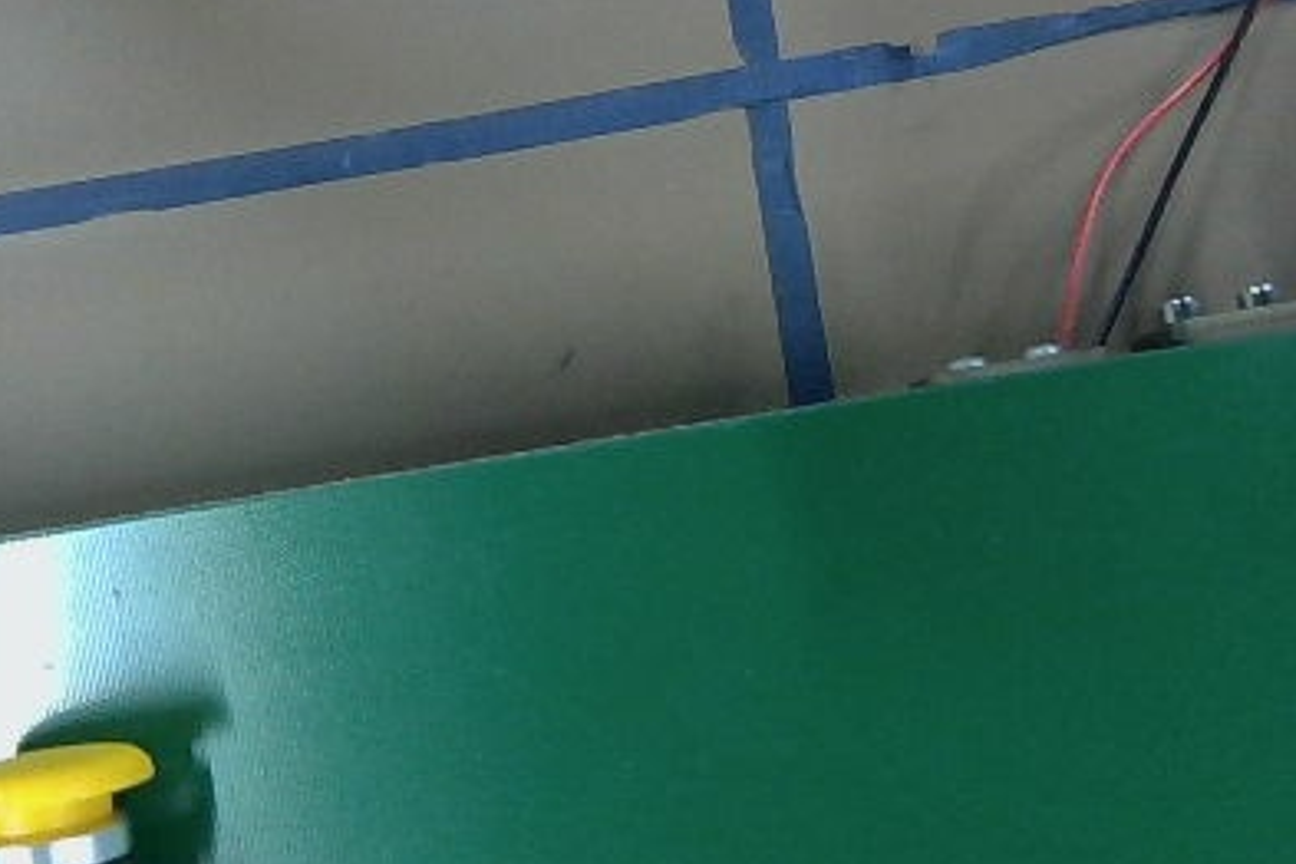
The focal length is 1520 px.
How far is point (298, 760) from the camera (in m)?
0.284
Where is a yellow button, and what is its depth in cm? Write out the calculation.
Location: (44, 796)
Endpoints: (31, 754), (48, 838)
Apparent size = √((48 − 31)² + (838 − 754)²) = 86 px
Real size ≈ 1.6 cm
Depth = focal length × real size ÷ apparent size = 1520 × 1.6 ÷ 86 = 28.3 cm
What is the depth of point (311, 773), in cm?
28.4
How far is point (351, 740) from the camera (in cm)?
28.4
